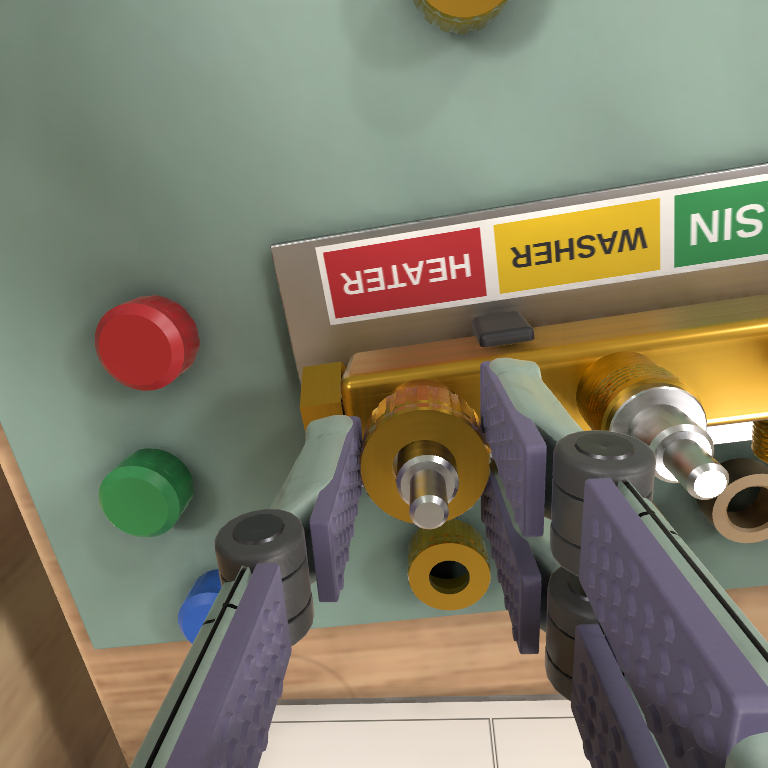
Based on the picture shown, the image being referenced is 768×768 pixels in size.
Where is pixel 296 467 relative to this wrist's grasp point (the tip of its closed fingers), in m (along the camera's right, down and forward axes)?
(-0.027, -0.004, -0.009)

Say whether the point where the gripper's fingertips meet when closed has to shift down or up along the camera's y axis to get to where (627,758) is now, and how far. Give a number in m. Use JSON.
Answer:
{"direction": "down", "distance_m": 0.025}

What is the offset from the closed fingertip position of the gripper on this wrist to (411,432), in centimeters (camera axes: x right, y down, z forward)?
(-0.3, -1.1, 0.1)

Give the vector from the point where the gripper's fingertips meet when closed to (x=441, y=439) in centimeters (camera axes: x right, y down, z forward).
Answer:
(0.4, -0.9, 0.1)

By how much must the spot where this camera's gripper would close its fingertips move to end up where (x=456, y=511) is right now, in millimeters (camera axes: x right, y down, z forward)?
(9, 9, 7)

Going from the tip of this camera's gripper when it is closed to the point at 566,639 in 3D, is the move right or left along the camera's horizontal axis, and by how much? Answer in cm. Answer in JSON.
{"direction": "right", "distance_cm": 2.1}

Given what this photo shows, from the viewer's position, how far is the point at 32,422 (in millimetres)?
214

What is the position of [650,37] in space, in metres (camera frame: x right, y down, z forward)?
(0.077, -0.100, 0.163)

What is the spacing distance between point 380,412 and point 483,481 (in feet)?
0.10

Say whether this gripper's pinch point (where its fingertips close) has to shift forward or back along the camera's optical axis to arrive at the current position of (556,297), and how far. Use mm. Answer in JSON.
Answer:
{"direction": "forward", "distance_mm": 56}

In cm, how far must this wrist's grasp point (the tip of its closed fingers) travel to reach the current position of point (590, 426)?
4.9

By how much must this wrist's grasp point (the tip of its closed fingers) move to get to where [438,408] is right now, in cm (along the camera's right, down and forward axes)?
(0.3, -1.6, 0.0)

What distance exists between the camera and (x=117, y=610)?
243 mm

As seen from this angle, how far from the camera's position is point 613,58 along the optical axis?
166 mm

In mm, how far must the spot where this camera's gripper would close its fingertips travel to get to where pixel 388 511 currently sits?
15

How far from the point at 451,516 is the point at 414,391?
0.103 ft

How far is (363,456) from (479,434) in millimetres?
27

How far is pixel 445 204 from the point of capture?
181 millimetres

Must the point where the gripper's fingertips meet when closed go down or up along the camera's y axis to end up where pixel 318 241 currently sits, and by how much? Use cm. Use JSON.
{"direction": "up", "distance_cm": 6.8}

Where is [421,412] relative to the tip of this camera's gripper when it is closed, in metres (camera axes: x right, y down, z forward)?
(0.000, -0.015, -0.001)
